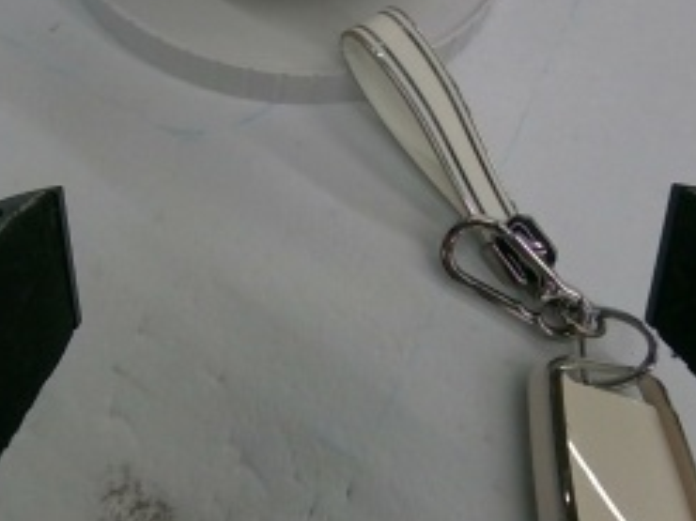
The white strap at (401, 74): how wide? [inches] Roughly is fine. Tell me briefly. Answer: 1 inch
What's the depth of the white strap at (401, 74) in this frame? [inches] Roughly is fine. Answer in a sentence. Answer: The depth is 7 inches.
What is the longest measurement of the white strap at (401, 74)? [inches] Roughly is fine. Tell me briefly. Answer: Approximately 3 inches.
